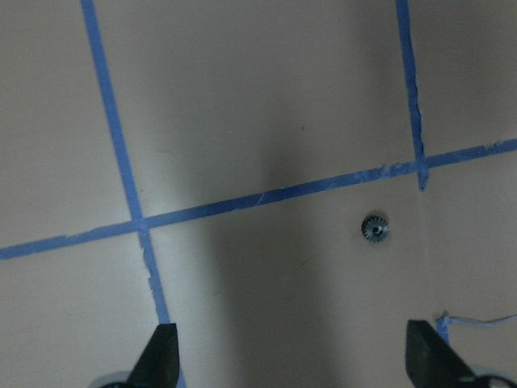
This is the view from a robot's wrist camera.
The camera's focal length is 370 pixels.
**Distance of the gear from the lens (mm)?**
321 mm

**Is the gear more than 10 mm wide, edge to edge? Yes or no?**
yes

